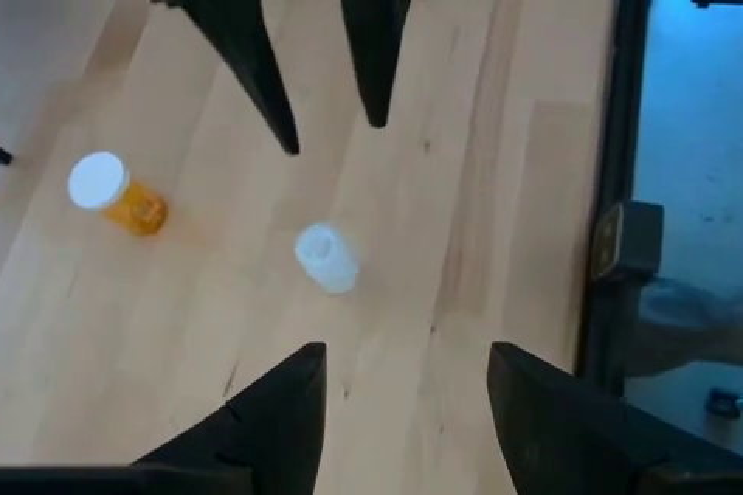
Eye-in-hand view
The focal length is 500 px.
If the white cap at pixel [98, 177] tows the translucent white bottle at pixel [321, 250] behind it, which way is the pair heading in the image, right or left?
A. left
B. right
A
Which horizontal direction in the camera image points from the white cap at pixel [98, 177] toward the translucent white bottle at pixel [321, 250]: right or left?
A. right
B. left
A
